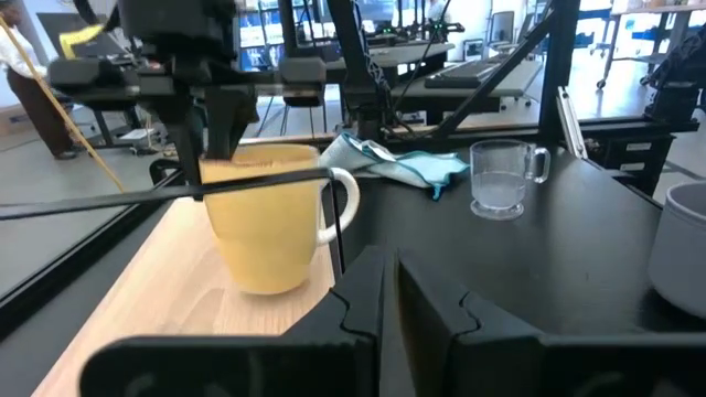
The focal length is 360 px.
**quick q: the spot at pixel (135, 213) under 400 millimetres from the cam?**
No

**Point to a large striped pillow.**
I can't tell, because I don't see any large striped pillow.

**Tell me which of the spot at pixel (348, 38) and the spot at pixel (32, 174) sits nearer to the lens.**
The spot at pixel (348, 38)

